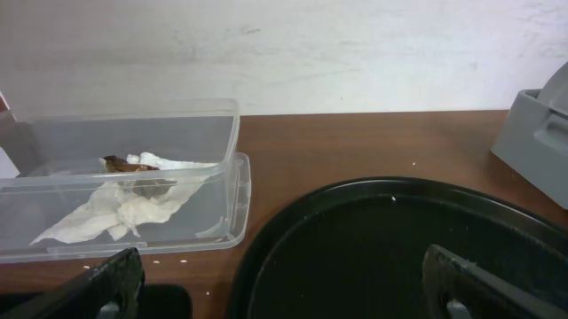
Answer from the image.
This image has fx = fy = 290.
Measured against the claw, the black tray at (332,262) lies right.
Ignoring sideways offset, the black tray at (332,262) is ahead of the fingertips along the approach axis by 15 centimeters.
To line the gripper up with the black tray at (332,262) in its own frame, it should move 5 centimeters right and 15 centimeters down.
